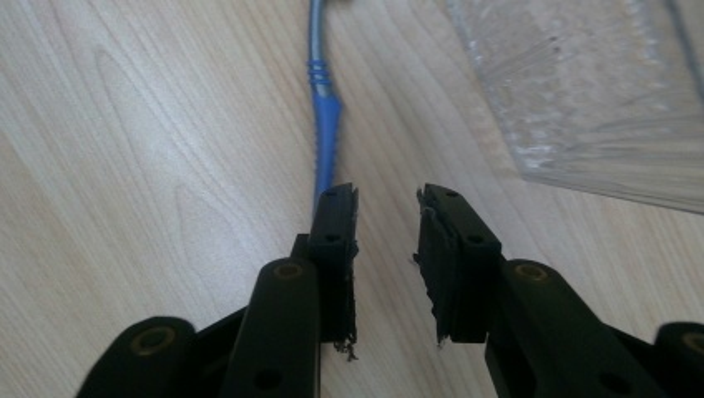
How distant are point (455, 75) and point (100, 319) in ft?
0.59

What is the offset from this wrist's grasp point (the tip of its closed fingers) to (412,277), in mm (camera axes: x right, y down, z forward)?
(18, 28, 47)

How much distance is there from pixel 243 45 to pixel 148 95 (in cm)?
4.2

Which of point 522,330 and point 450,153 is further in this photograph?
point 450,153

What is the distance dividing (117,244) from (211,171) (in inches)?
1.92

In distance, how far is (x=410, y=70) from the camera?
14.9 centimetres

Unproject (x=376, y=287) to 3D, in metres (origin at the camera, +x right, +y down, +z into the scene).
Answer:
(0.011, 0.039, 0.158)

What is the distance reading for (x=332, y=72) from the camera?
14.7 cm

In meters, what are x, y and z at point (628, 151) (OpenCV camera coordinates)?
(0.073, -0.012, 0.094)

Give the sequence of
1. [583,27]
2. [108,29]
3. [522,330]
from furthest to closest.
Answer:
1. [108,29]
2. [583,27]
3. [522,330]

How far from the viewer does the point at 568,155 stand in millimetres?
120

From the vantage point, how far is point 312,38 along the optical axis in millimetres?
138

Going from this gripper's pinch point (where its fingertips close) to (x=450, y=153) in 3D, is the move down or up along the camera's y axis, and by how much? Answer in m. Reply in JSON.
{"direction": "up", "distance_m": 0.026}

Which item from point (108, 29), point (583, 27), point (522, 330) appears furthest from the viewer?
point (108, 29)

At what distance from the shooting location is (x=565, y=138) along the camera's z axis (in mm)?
117

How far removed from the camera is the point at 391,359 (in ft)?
0.53

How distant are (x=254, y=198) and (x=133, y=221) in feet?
0.16

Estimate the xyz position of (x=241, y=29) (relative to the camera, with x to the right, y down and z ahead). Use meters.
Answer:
(-0.043, -0.067, 0.142)

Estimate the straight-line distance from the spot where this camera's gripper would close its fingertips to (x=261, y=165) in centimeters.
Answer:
6.1

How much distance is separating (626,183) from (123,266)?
0.590 ft

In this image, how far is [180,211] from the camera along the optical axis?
0.481 feet

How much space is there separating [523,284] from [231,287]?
121mm

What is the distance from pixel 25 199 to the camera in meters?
0.14

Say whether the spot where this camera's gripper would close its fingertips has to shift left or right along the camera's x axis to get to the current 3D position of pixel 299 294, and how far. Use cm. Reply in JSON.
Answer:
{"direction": "left", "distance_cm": 1.8}

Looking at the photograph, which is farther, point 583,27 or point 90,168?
point 90,168

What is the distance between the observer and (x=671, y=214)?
16.6 centimetres
